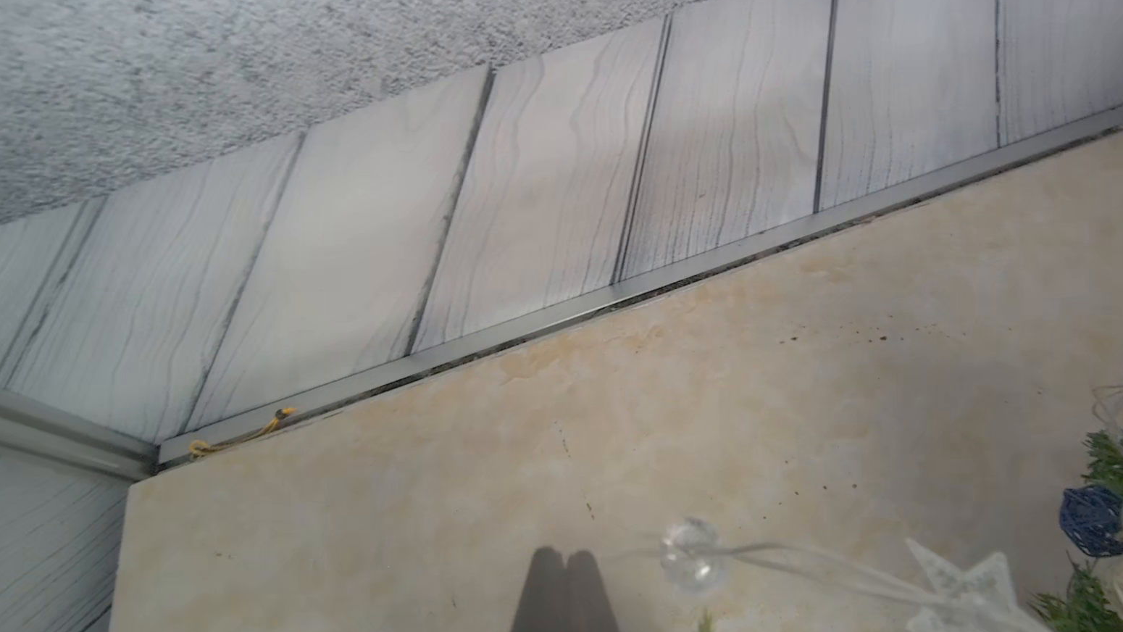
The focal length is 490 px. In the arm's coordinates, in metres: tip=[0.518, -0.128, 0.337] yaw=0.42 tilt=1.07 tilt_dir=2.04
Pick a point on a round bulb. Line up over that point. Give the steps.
Round bulb: at (691, 554)
Where the gripper would land: (591, 621)
Gap right in the image ≈ 0.079 m
Gap up in the image ≈ 0.040 m
Image right, in the arm's axes = (cos(yaw), sin(yaw)) = (cos(0.42), sin(0.42)) = (0.913, 0.408)
Image up, in the arm's axes = (-sin(yaw), cos(yaw)) = (-0.408, 0.913)
Move = gap right × image right + gap up × image up = 0.079 × (0.913, 0.408) + 0.040 × (-0.408, 0.913) = (0.056, 0.069) m
Goal = tip + move = (0.518, -0.128) + (0.056, 0.069) = (0.574, -0.059) m
Length of the move = √(0.056² + 0.069²) = 0.089 m
Lined up before the move (within 0.02 m)? 0.089 ≥ 0.02, so no
